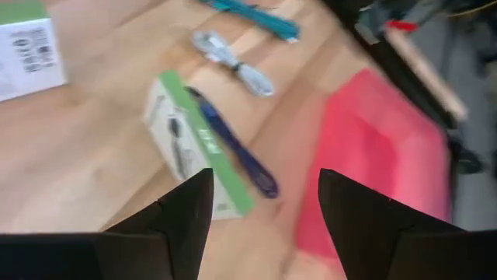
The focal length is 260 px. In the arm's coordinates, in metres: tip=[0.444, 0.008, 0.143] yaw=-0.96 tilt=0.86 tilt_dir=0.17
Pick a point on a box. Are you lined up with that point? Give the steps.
Box: pixel (194, 144)
Spot straight below the gripper: (185, 217)
Gap right in the picture ≈ -0.017 m, ignoring height (the point only appears right of the landing spot because of the viewpoint)
Gap up in the picture ≈ 0.041 m
Picture right, in the arm's axes = (cos(yaw), sin(yaw)) = (cos(-0.96), sin(-0.96)) = (0.574, -0.819)
Picture up, in the arm's axes = (-sin(yaw), cos(yaw)) = (0.819, 0.574)
Move = gap right · picture right + gap up · picture up = -0.017 · (0.574, -0.819) + 0.041 · (0.819, 0.574) = (0.024, 0.037) m
New position = tip + move = (0.444, 0.008) + (0.024, 0.037) = (0.468, 0.045) m
Distance to move = √(0.024² + 0.037²) = 0.044 m
Lined up (within 0.02 m)? 0.044 ≥ 0.02, so no
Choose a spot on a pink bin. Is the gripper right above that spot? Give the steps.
Pink bin: pixel (381, 148)
Spot straight below the gripper: (185, 217)
Gap right in the picture ≈ 0.316 m
Gap up in the picture ≈ 0.127 m
Picture right, in the arm's axes = (cos(yaw), sin(yaw)) = (cos(-0.96), sin(-0.96)) = (0.574, -0.819)
Picture up, in the arm's axes = (-sin(yaw), cos(yaw)) = (0.819, 0.574)
Move = gap right · picture right + gap up · picture up = 0.316 · (0.574, -0.819) + 0.127 · (0.819, 0.574) = (0.285, -0.186) m
New position = tip + move = (0.444, 0.008) + (0.285, -0.186) = (0.729, -0.178) m
Distance to move = √(0.285² + (-0.186)²) = 0.340 m
Lined up (within 0.02 m)? 0.340 ≥ 0.02, so no
